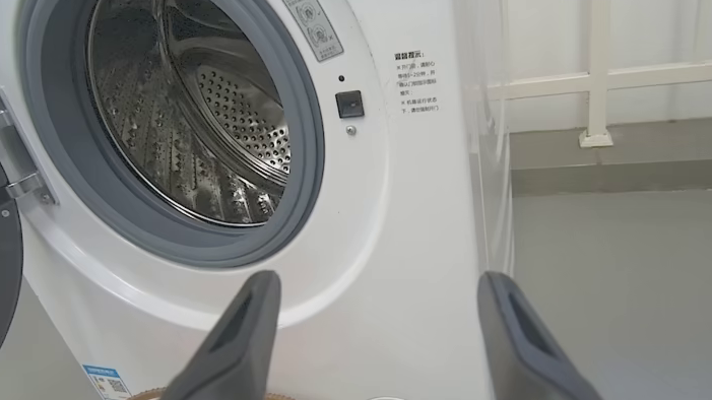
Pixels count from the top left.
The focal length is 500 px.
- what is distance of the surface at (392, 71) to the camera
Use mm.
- 364 millimetres
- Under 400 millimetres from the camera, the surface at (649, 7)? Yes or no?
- no
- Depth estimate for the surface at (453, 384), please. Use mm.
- 494 millimetres
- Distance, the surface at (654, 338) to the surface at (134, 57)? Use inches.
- 32.2 inches
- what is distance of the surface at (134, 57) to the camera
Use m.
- 0.636 metres
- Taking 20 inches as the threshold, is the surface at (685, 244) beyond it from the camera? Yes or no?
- yes
